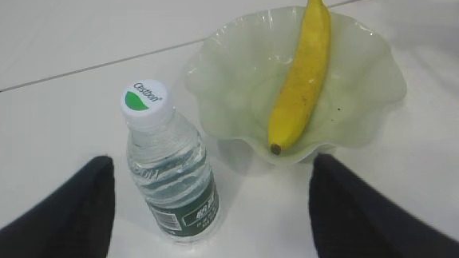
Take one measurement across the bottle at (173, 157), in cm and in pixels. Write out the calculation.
Physical size ≈ 5.6 cm
Endpoints: (132, 174), (204, 146)
Size in pixels = √((204 - 132)² + (174 - 146)²) = 77 px
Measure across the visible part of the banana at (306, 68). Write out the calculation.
Physical size ≈ 3.7 cm
Endpoints: (292, 65), (325, 74)
Size in pixels = √((325 - 292)² + (74 - 65)²) = 34 px
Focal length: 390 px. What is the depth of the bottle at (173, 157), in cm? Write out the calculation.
Depth = focal length × physical size / size in pixels = 390 × 5.6 / 77 = 28.4 cm
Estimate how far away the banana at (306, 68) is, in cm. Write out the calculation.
Depth = focal length × physical size / size in pixels = 390 × 3.7 / 34 = 42.4 cm
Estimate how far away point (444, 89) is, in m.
0.43
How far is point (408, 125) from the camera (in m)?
0.41
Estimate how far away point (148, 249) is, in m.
0.36
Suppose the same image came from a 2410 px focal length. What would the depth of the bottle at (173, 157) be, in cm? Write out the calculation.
Depth = focal length × physical size / size in pixels = 2410 × 5.6 / 77 = 175.3 cm
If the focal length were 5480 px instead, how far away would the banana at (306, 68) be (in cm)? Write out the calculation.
Depth = focal length × physical size / size in pixels = 5480 × 3.7 / 34 = 596.4 cm
